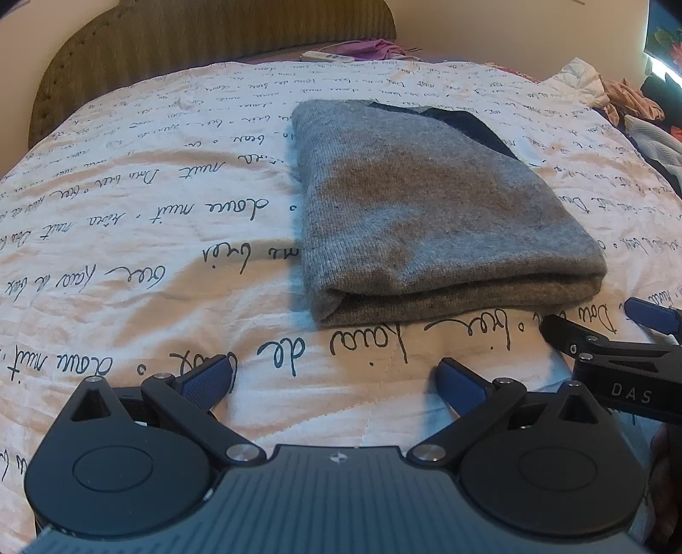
[INFO] the white remote @ 325,56 depth (from camera): 0.799 m
[INFO] the grey knit sweater @ 431,213 camera depth: 0.181 m
[INFO] straight-line distance the white remote @ 325,56 to the grey knit sweater @ 431,213: 0.920 m
[INFO] est. distance the point at 414,403 to the point at 288,291: 0.083 m
